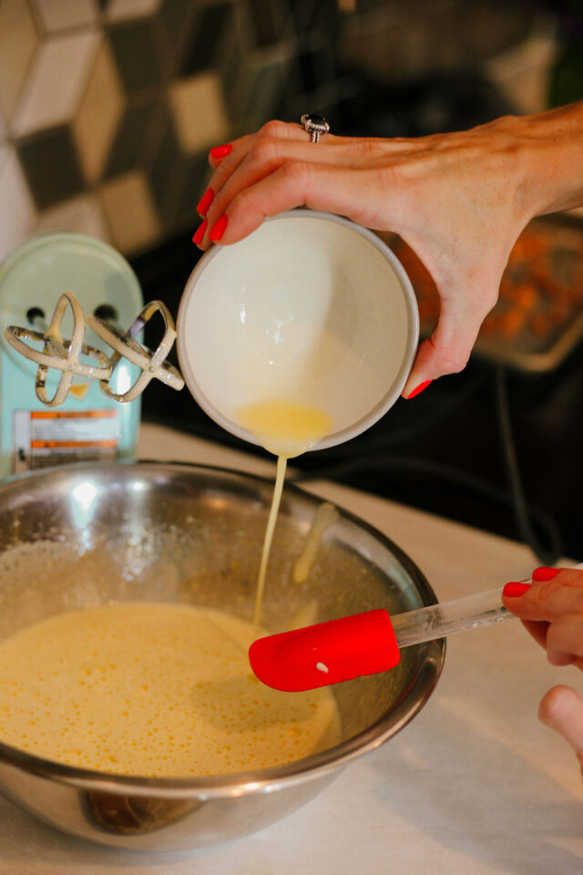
[request] Determine whether the small white bowl at (300, 324) is located at a distance greater than 2 m from the camera. (yes/no)
[reply] No.
[request] Tell me if the red silicone spatula is nearer to the camera than 0.36 m. (yes/no)
[reply] No.
[request] Tell me the distance from the camera to point (117, 506). Answer in meters.
[reply] 0.826 m.
[request] how far apart the red silicone spatula at (363, 642) and the pouring stream of butter at (284, 445)
Answer in meters.
[reply] 0.116 m.
[request] Estimate how far from the lens the pouring stream of butter is. Answer in meters.
[reply] 0.737 m.
[request] distance from camera to point (70, 694)? Answer in meters.
[reply] 0.765 m.
[request] Which one is closer up, point (356, 255) or point (203, 440)?
[reply] Point (356, 255).
